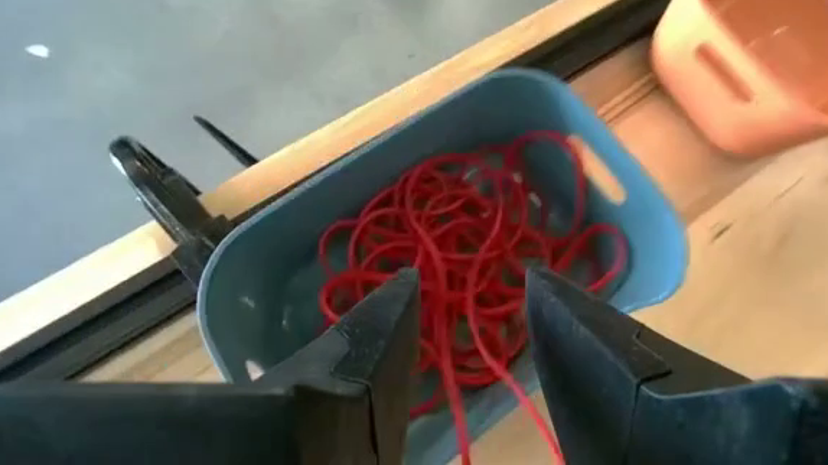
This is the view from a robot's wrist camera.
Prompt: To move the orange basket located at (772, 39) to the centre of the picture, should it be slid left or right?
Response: left

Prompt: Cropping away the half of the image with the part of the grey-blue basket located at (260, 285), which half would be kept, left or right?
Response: right

